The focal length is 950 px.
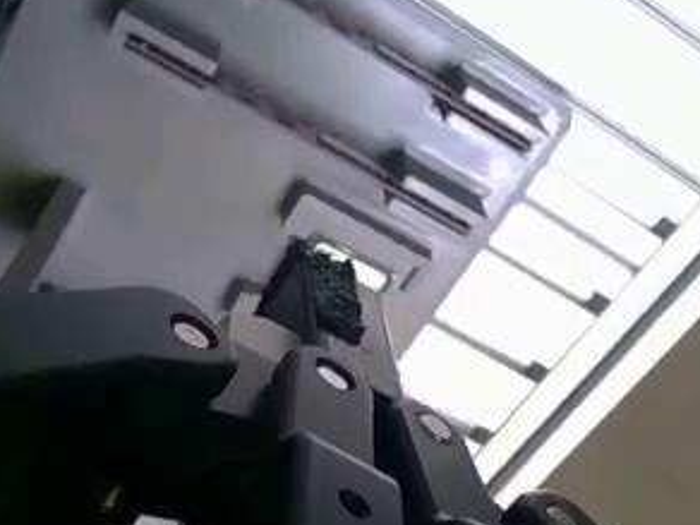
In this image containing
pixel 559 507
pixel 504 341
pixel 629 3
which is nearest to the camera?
pixel 559 507

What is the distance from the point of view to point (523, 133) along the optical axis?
34.9 cm

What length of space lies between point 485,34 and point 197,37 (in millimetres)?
100

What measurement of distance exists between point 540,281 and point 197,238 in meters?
0.14

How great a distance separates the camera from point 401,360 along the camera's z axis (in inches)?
15.90

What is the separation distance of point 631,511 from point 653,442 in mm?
142

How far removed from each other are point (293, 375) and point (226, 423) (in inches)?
0.44

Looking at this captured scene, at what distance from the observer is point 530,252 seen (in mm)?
384

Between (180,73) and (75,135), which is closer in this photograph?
(180,73)

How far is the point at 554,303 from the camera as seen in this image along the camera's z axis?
1.295 ft

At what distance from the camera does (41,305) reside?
9.8cm

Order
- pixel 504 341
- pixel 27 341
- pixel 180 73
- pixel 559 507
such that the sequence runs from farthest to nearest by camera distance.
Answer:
pixel 504 341, pixel 180 73, pixel 559 507, pixel 27 341

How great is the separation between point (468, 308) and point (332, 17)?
0.432ft

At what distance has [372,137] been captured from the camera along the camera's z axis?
0.35 meters

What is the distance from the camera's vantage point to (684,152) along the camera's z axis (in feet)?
1.21

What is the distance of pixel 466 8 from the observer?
0.34 metres

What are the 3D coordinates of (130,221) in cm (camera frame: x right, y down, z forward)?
(-8.4, -1.5, 36.1)

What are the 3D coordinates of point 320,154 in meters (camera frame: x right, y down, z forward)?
(-0.011, -0.039, 0.353)

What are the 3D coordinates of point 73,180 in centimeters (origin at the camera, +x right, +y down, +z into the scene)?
(-10.3, -3.0, 35.2)

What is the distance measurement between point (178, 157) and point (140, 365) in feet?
0.86

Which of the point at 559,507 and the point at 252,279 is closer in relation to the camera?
the point at 559,507

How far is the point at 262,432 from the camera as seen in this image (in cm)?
10.6

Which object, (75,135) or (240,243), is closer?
(75,135)
